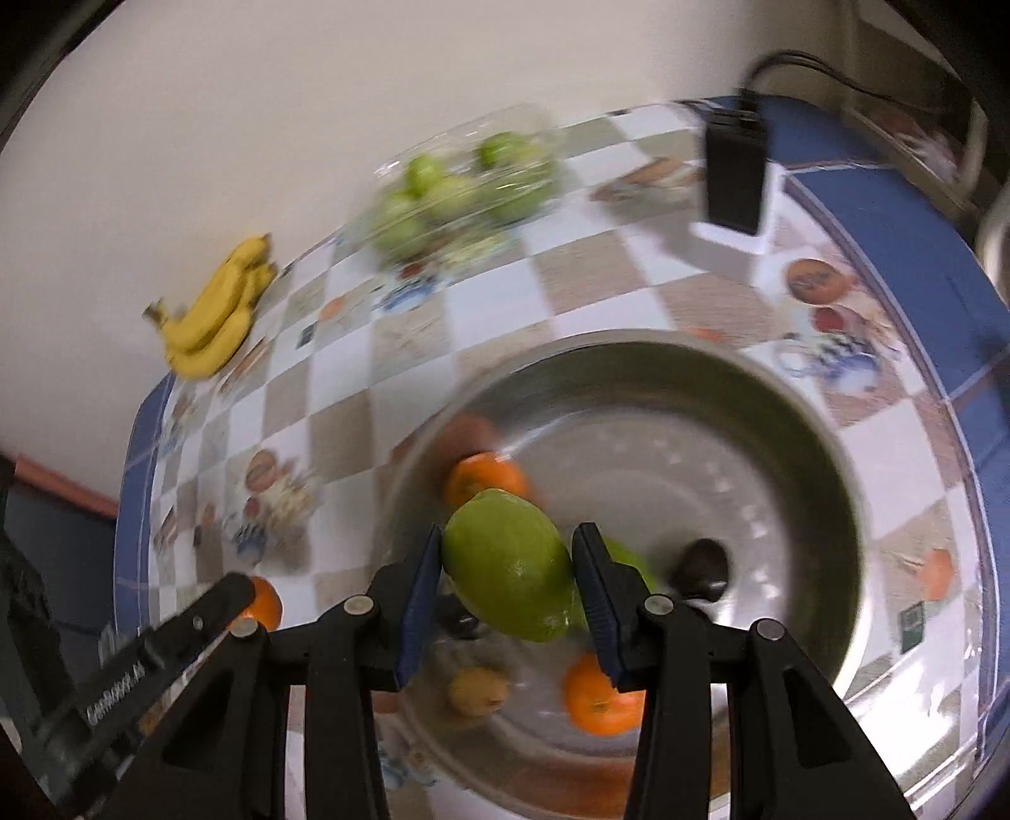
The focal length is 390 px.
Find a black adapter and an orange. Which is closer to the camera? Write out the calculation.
Black adapter: pixel (742, 166), depth ≈ 13.1 cm
Orange: pixel (485, 471), depth ≈ 17.9 cm
Depths: 13.1 < 17.9
Answer: black adapter
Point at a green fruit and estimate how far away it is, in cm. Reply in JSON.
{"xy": [506, 562], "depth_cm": 10.9}
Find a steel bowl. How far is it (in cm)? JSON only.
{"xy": [668, 439], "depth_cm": 18.1}
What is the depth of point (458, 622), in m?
0.171
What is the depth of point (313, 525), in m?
0.247
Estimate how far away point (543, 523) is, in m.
0.118
